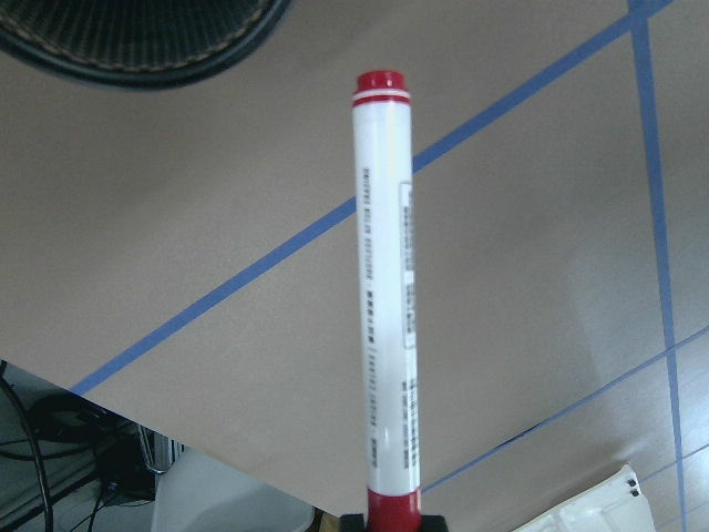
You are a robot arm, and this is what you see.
Input: Next: pixel [376, 468] or pixel [140, 348], which is closer to the camera?
Output: pixel [376, 468]
Input: Work out how far pixel [322, 335] is from the camera's viewpoint. Give it in cm. Number only.
Output: 37.3
Input: Can you see whether pixel [569, 387] or pixel [71, 198] is farther from the camera?
Output: pixel [569, 387]
Input: What is the depth value of pixel [676, 216]? Give it in cm. Number only.
Output: 40.5
